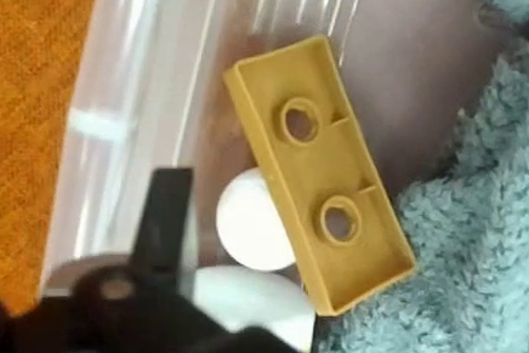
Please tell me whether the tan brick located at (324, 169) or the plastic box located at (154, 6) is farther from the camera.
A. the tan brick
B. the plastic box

A. the tan brick

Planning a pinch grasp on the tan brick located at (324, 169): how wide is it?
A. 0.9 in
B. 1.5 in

B. 1.5 in

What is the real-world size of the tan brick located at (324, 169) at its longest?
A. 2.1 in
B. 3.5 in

B. 3.5 in

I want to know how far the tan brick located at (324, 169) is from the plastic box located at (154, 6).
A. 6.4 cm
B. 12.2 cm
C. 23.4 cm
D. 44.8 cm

B. 12.2 cm

